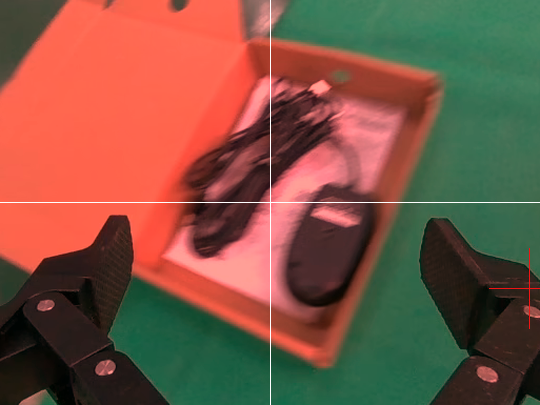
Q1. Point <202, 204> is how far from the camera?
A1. ~412 mm

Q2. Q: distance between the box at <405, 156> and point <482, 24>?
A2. ~150 mm

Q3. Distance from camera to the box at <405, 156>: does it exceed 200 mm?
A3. yes

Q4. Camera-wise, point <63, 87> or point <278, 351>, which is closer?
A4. point <278, 351>

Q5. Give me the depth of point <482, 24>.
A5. ~417 mm

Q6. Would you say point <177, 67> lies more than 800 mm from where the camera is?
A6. no

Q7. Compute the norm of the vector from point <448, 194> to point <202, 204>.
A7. ~206 mm

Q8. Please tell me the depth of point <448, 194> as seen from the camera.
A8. ~365 mm

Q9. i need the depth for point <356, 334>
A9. ~344 mm

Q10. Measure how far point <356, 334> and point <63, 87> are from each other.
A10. ~406 mm

